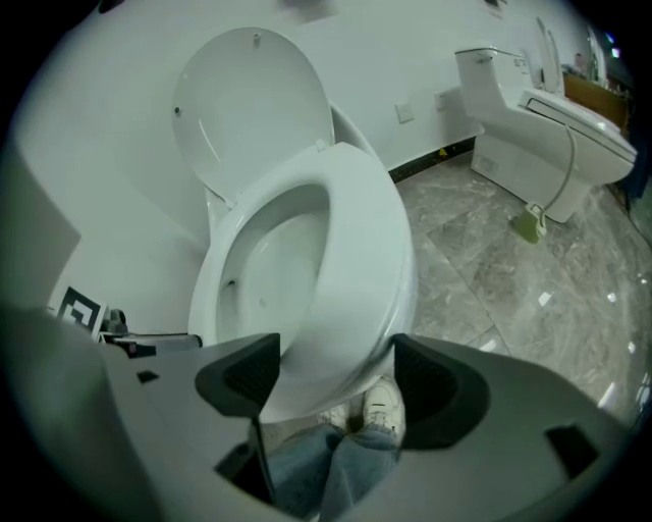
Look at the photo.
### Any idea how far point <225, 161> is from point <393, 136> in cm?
Roughly 72.2 cm

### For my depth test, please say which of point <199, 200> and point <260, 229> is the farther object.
Point <199, 200>

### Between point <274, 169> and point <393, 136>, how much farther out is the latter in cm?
Roughly 27.5 cm

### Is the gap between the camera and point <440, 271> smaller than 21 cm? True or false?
False

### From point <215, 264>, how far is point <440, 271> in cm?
Roughly 61.4 cm

